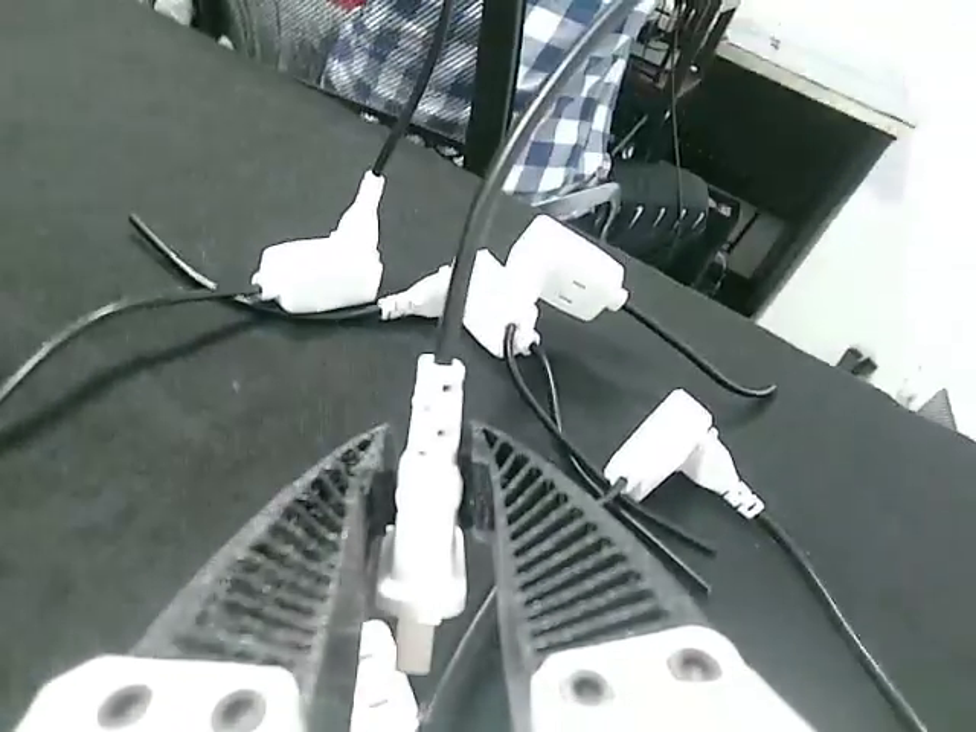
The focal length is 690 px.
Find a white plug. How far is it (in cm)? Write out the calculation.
Location: (557, 266)
Edge pixels: (518, 238), (618, 308)
Apparent size = sqrt((618 - 518)^2 + (308 - 238)^2) = 122 px
Physical size: about 5.6 cm
Depth = focal length * physical size / apparent size = 690 * 5.6 / 122 = 31.7 cm
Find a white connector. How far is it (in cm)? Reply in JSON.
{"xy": [330, 273], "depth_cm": 30.3}
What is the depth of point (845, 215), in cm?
132.2
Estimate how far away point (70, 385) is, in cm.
24.6
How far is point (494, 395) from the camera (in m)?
0.308
